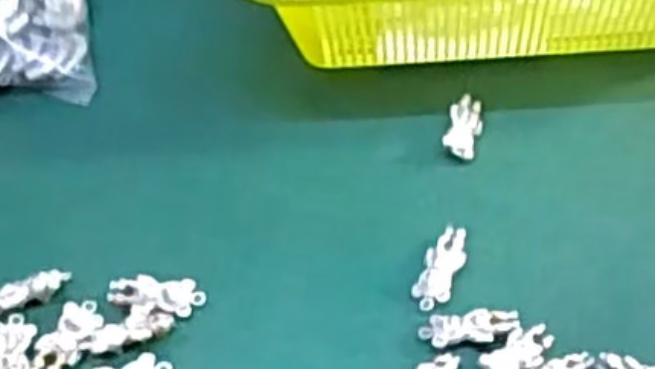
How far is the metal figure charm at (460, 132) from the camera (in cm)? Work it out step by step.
Edge pixels: (470, 94), (456, 159)
Physical size ≈ 2.7 cm
Size in the image = √((470 − 456)² + (159 − 94)²) = 66 px
Focal length ≈ 980 px
Depth = focal length × physical size / size in the image = 980 × 2.7 / 66 = 40.1 cm
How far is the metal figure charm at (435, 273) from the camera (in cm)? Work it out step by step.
Edge pixels: (461, 227), (423, 311)
Physical size ≈ 3.4 cm
Size in the image = √((461 − 423)² + (311 − 227)²) = 92 px
Depth = focal length × physical size / size in the image = 980 × 3.4 / 92 = 36.2 cm
